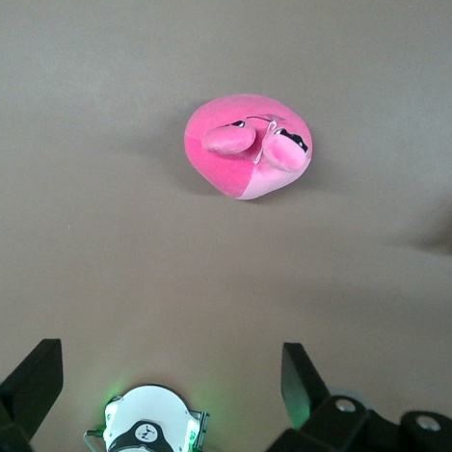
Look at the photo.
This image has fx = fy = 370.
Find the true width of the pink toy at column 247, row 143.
Approx. 15.9 cm.
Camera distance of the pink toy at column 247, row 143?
Approx. 41.6 cm.
